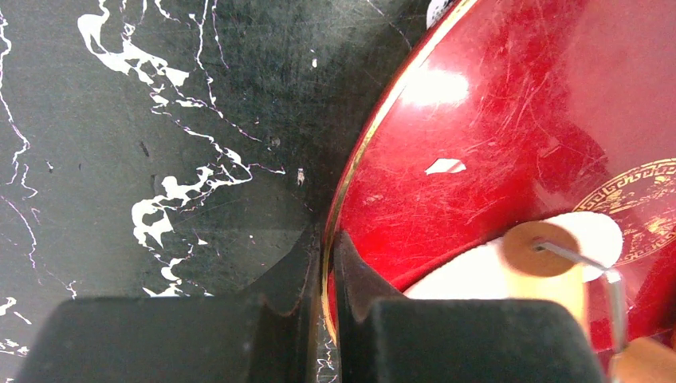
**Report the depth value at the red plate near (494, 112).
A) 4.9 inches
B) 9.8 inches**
A

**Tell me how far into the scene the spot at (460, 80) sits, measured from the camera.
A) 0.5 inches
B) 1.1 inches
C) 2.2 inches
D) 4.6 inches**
D

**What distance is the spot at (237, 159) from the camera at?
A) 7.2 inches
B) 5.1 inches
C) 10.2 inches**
B

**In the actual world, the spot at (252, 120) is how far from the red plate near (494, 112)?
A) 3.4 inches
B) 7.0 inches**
A

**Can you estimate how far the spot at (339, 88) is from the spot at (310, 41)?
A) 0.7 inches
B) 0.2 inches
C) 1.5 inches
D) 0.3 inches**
A

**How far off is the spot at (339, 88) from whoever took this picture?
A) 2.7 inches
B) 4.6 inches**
B

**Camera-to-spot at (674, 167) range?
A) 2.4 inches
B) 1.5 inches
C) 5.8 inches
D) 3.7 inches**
C

